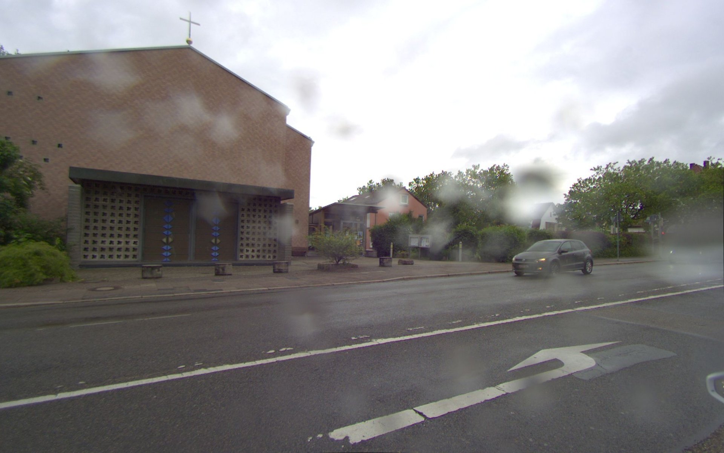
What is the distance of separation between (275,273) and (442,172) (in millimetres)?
69360

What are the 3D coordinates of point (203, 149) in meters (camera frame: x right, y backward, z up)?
(-9.65, -22.19, 4.58)

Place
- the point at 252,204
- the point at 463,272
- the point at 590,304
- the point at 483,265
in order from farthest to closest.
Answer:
1. the point at 252,204
2. the point at 483,265
3. the point at 463,272
4. the point at 590,304

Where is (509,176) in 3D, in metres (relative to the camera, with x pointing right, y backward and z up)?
(24.94, -64.13, 8.74)

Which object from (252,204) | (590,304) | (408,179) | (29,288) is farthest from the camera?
(408,179)

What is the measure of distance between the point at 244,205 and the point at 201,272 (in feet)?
23.4

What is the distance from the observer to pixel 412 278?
1345 centimetres

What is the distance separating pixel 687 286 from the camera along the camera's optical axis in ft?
33.2

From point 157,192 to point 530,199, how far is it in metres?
43.0

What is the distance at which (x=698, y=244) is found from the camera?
22.4 meters

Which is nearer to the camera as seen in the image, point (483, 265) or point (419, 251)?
point (483, 265)

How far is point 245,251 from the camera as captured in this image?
1996cm

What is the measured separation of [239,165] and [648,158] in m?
52.4

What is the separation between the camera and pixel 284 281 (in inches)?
472

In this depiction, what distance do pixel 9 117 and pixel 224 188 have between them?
10.3 m

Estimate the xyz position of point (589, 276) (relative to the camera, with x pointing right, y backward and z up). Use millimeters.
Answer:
(7917, -13056, -1588)

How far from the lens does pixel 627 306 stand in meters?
7.55

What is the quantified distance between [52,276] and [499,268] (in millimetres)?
16379

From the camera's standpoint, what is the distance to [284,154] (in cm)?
2759

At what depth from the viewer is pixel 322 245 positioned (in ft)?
50.6

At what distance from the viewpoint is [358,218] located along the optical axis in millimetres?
29431

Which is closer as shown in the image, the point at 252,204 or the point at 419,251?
the point at 252,204
